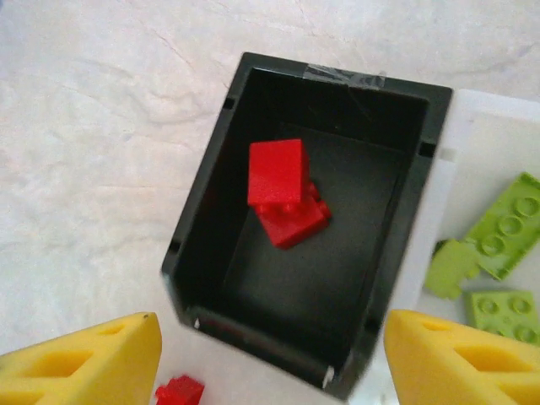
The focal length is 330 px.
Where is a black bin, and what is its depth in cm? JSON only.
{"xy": [202, 211], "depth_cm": 19.8}
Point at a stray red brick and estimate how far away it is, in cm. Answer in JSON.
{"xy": [180, 392], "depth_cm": 23.1}
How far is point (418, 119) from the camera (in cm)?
18.6
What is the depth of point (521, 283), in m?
0.206
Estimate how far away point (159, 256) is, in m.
0.279
